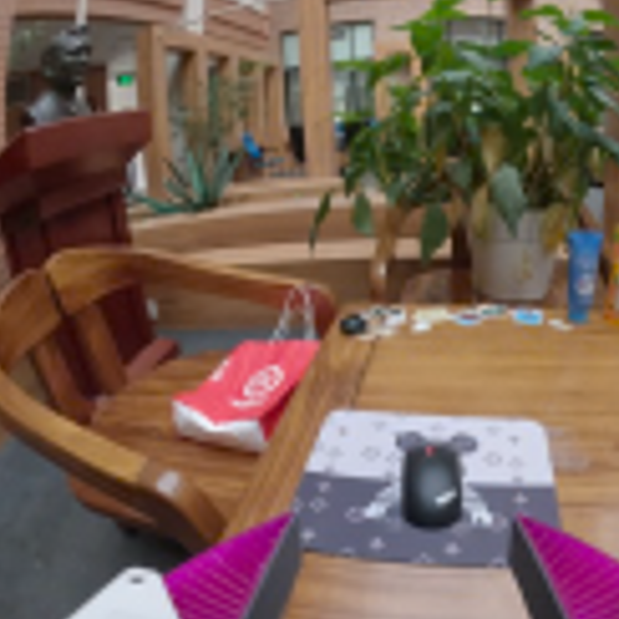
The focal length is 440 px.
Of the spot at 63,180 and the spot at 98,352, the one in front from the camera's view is the spot at 98,352.
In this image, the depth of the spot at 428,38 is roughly 98.0 cm.
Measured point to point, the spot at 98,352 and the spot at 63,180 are 70.2 cm apart.
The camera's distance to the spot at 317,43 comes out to 411.7 cm.
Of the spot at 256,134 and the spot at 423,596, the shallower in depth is the spot at 423,596.
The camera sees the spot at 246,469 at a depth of 70.7 cm.
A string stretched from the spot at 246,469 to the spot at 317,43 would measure 461.1 cm.
